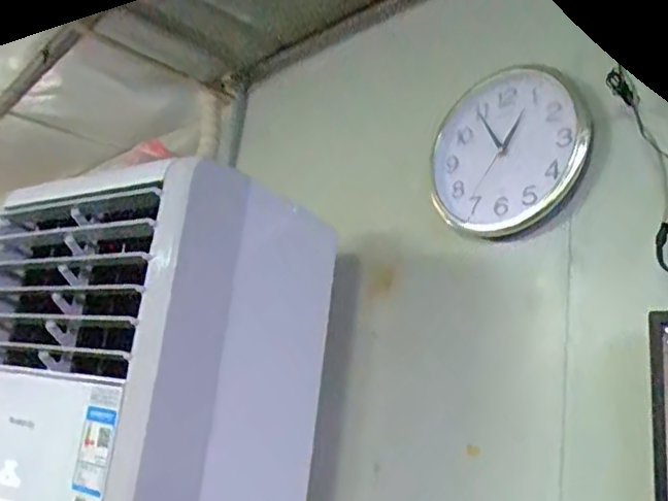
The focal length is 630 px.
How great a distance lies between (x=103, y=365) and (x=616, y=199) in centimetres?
76.6

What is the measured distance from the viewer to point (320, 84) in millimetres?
1407

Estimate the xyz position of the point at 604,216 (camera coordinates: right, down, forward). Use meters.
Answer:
(0.384, -0.048, 0.889)

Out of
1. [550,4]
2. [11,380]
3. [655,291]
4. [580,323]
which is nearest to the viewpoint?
[655,291]

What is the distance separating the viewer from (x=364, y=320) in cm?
128.7

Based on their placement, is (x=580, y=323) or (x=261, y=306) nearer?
(x=580, y=323)

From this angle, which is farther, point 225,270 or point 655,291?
point 225,270

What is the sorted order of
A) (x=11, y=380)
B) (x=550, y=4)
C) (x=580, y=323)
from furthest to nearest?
(x=550, y=4)
(x=11, y=380)
(x=580, y=323)

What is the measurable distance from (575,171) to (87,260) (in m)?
0.756

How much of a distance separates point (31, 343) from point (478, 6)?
1.071 metres

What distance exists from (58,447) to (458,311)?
712 millimetres

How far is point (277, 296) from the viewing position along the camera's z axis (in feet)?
3.570

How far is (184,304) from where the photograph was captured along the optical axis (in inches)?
36.89

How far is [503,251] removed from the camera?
3.469ft

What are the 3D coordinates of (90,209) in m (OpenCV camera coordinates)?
(-0.401, -0.067, 1.031)

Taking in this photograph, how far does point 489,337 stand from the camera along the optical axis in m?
1.136

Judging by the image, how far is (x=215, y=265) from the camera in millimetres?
958

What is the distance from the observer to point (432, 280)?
1.217 metres

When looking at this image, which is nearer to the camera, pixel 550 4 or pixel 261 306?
pixel 261 306

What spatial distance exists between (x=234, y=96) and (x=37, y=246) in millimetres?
745

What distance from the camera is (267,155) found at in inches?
57.68

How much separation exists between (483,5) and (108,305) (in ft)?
3.108

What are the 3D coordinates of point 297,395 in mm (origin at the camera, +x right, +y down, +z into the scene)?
(-67, 265, 1145)
